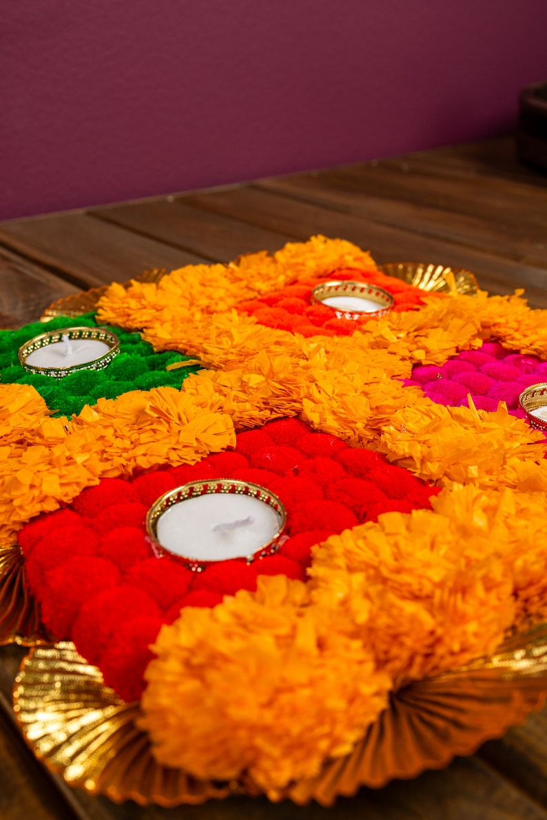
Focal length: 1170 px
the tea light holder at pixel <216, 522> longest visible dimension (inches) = 1.7
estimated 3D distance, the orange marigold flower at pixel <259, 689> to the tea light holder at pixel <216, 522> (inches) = 3.2
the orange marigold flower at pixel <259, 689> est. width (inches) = 2.5
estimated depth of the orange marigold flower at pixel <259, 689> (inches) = 11.7
